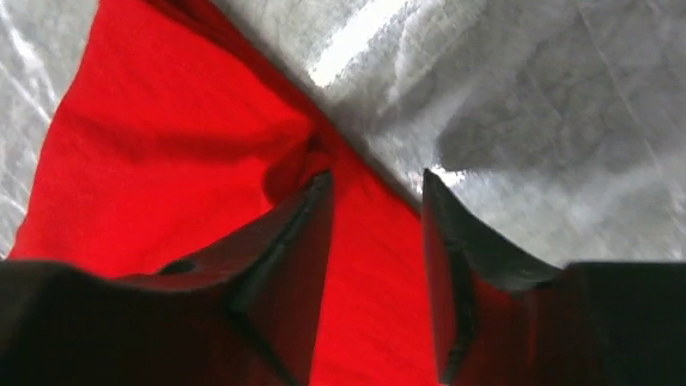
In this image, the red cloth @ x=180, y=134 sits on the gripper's left.
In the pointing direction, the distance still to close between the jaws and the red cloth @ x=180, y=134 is 0.033 m.
